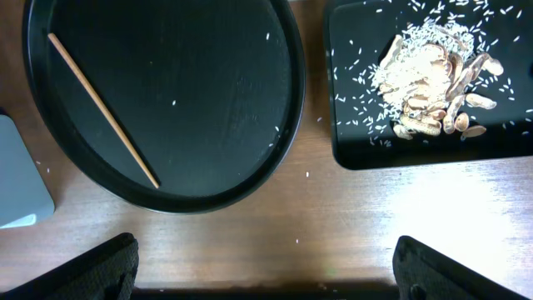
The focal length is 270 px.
Along the line the hand is pointing, how far ahead of the fingertips does the chopstick lie?
A: 133.6 cm
B: 81.5 cm
C: 30.4 cm
D: 49.8 cm

C: 30.4 cm

How far should the fingers shift up or down, in the wrist frame, to be in line with the chopstick?
A: up: 5.0 cm
B: down: 5.0 cm

A: up: 5.0 cm

Do I correct left or right to get aligned with the chopstick?
A: right
B: left

B: left

